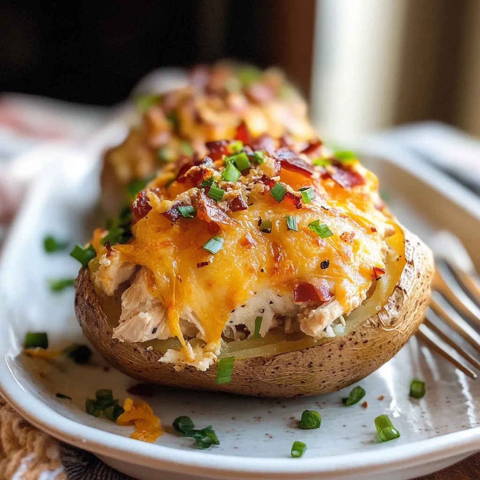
Is the baked potato half located at (255, 276) farther from the camera than the crispy bacon piece located at (344, 176), or is it the other way around?
Comparing how far the baked potato half located at (255, 276) and the crispy bacon piece located at (344, 176) are from the camera, the farther is the crispy bacon piece.

So how far away from us is the chopped green onion located at (78, 354) in this picture (centimeters)?
The camera sees the chopped green onion located at (78, 354) at a depth of 29cm.

The spot at pixel (263, 230) is how far from the camera (centimeters)?
From the viewpoint of this photo, the spot at pixel (263, 230) is 26cm away.

Would you say the spot at pixel (452, 361) sits under 60cm away from the camera? Answer yes or no.
yes

